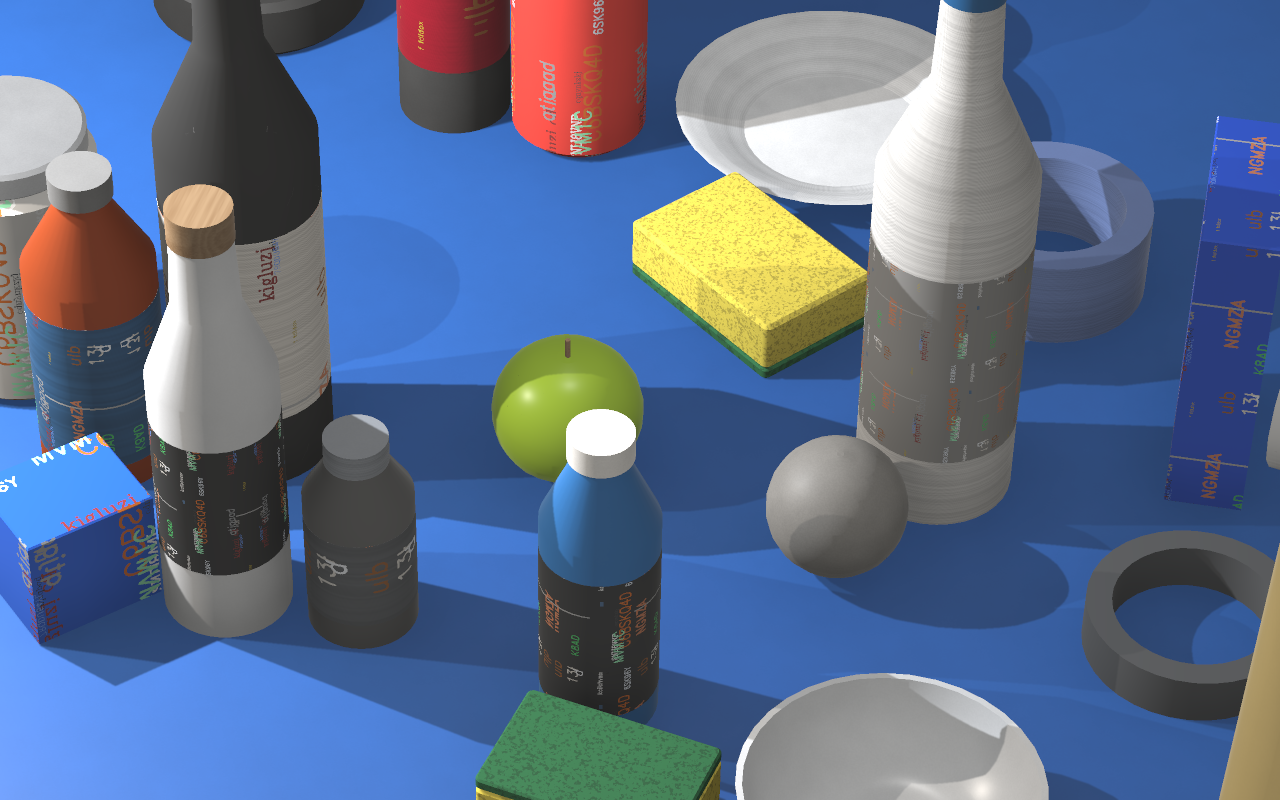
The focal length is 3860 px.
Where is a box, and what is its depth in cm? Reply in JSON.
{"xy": [75, 538], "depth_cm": 174.9}
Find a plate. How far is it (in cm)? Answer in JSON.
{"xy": [804, 100], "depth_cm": 208.7}
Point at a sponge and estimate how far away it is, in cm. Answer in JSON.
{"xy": [750, 274], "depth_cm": 192.9}
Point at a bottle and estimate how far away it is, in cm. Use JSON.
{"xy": [360, 537], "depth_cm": 173.1}
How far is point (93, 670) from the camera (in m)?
1.765
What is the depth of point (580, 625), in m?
1.689
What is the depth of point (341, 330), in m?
1.945
